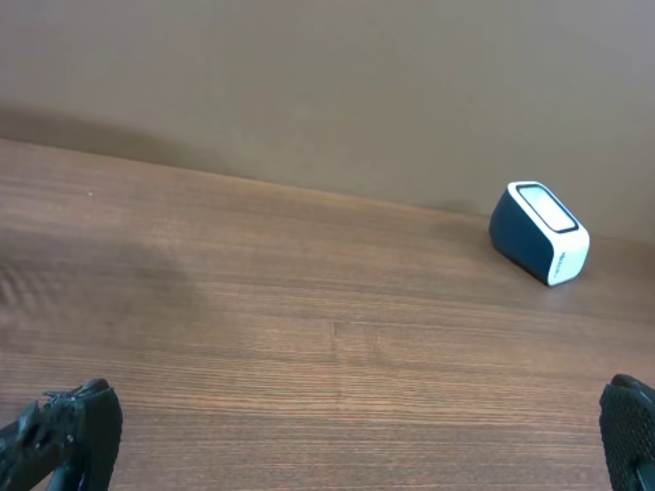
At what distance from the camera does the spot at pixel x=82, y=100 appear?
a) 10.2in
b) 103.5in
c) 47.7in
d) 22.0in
d) 22.0in
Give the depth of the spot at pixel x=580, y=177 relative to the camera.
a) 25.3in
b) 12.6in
a) 25.3in
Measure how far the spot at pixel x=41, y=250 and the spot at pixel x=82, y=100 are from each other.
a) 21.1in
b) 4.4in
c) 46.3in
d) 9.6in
d) 9.6in
